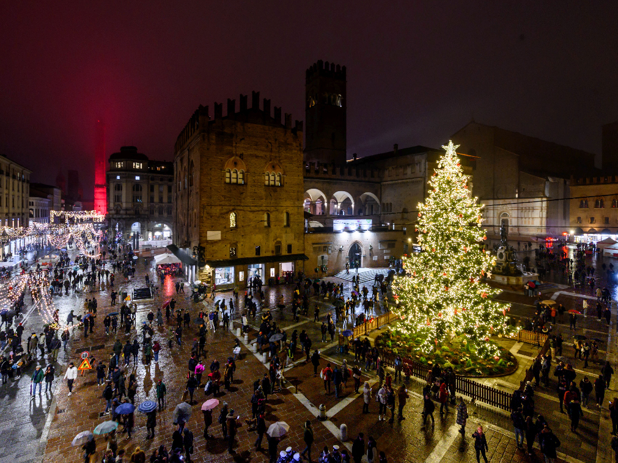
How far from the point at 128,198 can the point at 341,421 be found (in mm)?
67629

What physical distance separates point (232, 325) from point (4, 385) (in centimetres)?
1089

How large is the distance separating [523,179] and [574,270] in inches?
920

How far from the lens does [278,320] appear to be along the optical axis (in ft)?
69.4

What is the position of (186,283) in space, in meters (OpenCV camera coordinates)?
(-12.10, 5.13, 31.20)

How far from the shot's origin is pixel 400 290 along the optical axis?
17502 mm

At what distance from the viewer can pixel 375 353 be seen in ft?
48.6

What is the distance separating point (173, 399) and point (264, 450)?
4511 millimetres

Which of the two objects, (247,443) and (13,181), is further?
(13,181)

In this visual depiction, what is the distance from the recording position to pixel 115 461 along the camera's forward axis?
311 inches

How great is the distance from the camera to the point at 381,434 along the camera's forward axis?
34.3 ft

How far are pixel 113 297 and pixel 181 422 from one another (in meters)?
17.5

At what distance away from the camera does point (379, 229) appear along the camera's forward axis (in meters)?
40.7

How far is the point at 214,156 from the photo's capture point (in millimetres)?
28241

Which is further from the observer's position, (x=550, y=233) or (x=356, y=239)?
(x=550, y=233)

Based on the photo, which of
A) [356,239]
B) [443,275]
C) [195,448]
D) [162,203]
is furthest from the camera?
[162,203]

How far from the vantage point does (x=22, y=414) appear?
1079 centimetres

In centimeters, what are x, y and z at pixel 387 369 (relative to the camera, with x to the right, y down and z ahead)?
(348, 622, 1495)

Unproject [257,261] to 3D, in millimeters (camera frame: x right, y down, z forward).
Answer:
(-4878, 2813, 30062)

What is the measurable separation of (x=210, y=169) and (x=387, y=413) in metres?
23.3

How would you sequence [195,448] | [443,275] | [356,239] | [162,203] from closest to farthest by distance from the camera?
[195,448] < [443,275] < [356,239] < [162,203]

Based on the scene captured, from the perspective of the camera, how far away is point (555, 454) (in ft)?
30.1
